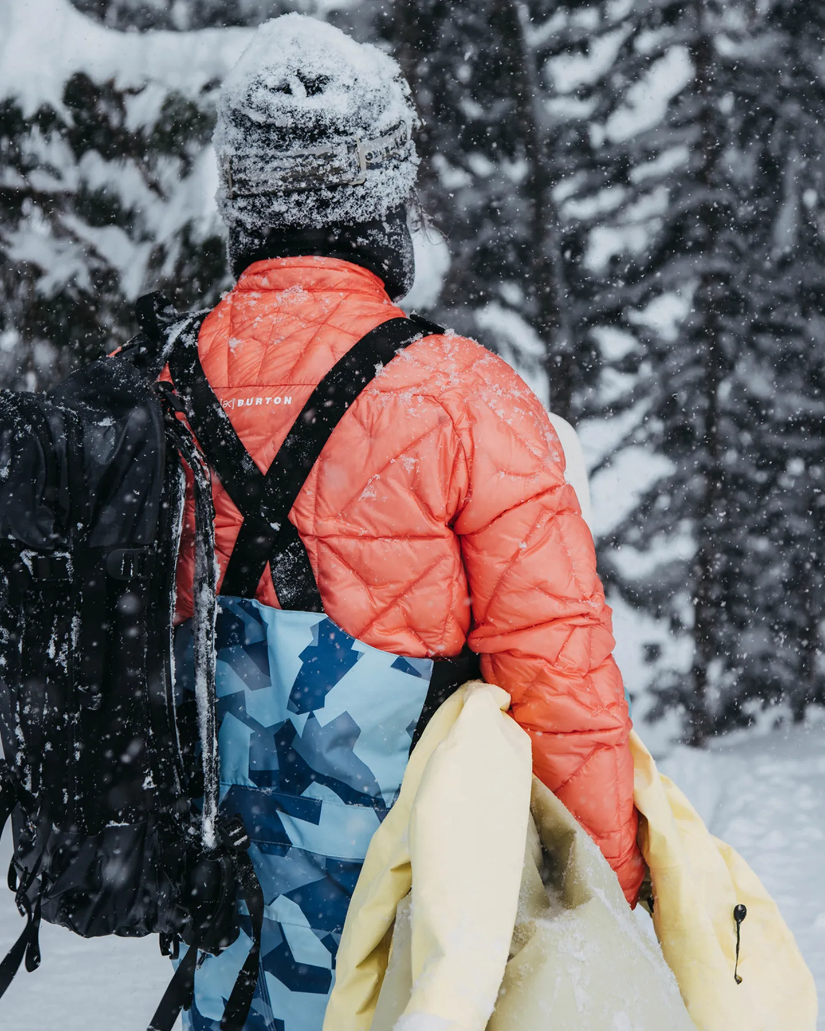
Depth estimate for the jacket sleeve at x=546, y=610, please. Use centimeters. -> 140.1 centimeters
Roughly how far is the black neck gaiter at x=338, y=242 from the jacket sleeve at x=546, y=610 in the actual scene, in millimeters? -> 433 millimeters
